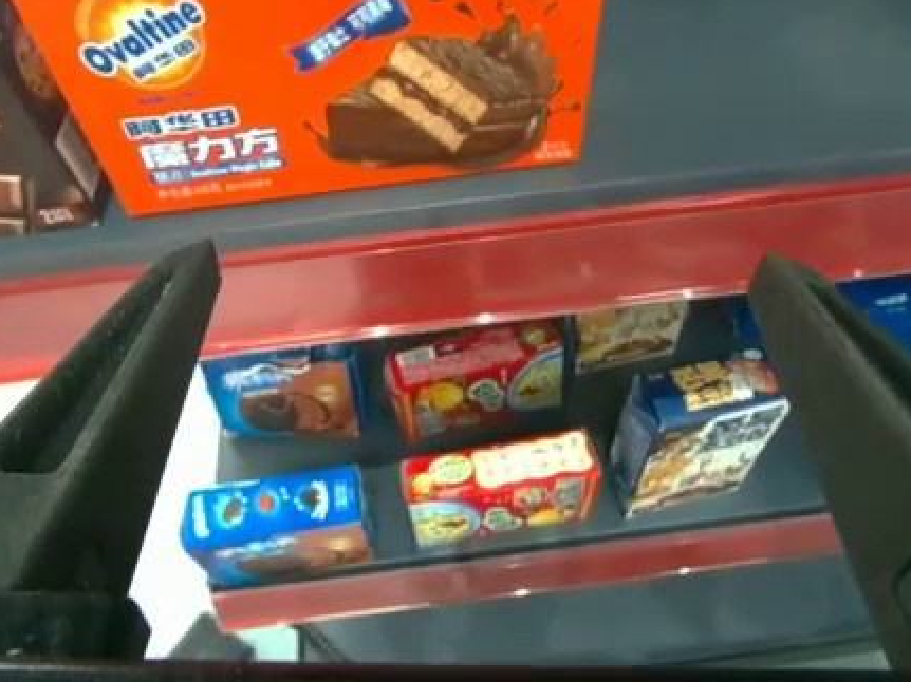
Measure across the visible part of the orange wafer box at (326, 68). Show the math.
True size ≈ 16.7 cm
Opposite edges: (51, 68), (592, 68)
Apparent size = 592 - 51 = 541 px
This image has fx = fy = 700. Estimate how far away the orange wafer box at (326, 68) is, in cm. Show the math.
Depth = focal length · true size / apparent size = 700 · 16.7 / 541 = 21.6 cm
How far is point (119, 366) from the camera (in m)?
0.095
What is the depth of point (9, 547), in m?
0.071
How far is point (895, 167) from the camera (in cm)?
26.5
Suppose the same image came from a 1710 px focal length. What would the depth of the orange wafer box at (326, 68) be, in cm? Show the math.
Depth = focal length · true size / apparent size = 1710 · 16.7 / 541 = 52.8 cm
